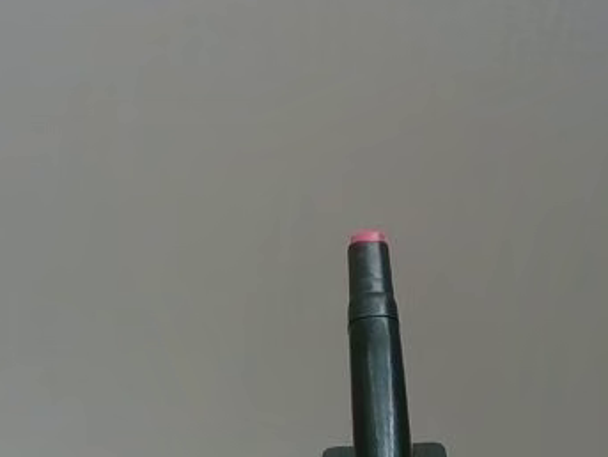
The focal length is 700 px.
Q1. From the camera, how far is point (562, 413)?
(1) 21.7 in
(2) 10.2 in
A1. 2

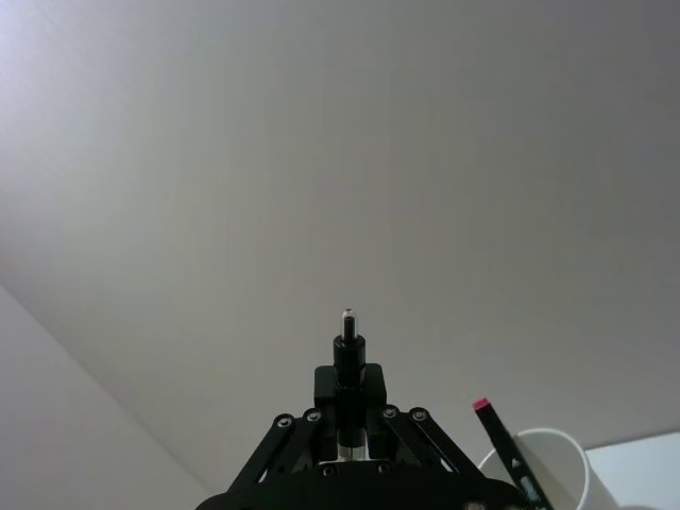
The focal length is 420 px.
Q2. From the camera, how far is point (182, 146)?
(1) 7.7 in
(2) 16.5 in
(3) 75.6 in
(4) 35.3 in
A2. 2

